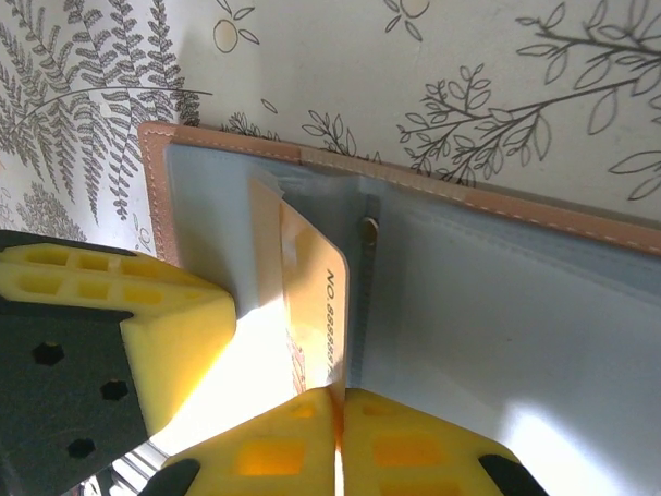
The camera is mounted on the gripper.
distance camera to the spot at (x=166, y=347): 0.108 m
3D dist the spot at (x=653, y=80) to the spot at (x=0, y=363): 0.132 m
the spot at (x=653, y=80) distance from viewpoint: 0.065 m
